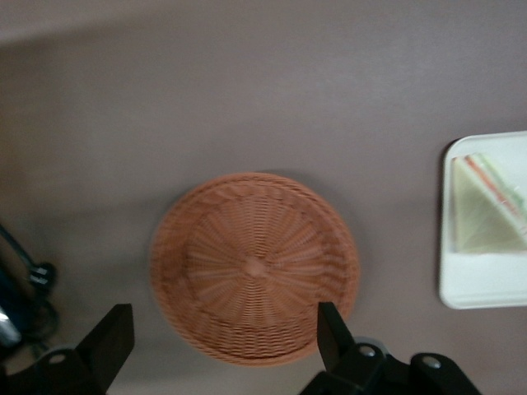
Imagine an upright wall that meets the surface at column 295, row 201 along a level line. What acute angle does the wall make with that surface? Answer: 33 deg.
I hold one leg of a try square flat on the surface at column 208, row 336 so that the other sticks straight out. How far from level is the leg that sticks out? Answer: 32 deg.
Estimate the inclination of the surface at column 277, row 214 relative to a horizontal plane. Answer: 1 deg.
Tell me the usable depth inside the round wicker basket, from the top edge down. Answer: 42 mm.
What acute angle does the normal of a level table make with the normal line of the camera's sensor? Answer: 12 deg.
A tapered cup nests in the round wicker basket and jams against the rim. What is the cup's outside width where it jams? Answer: 274 mm.
